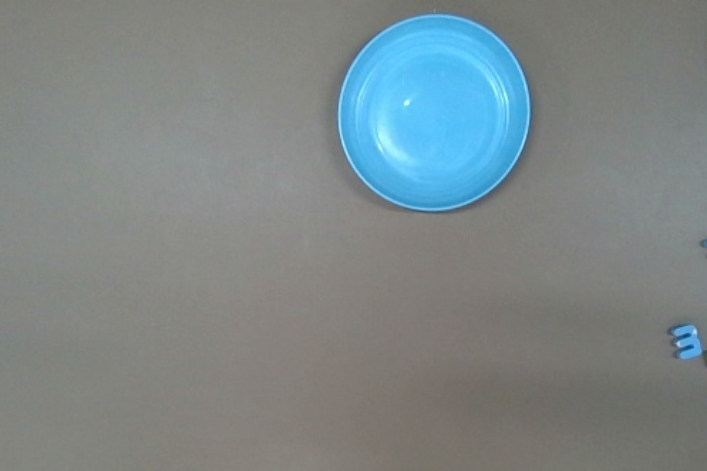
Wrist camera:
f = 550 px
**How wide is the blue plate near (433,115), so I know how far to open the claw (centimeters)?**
19.9 cm

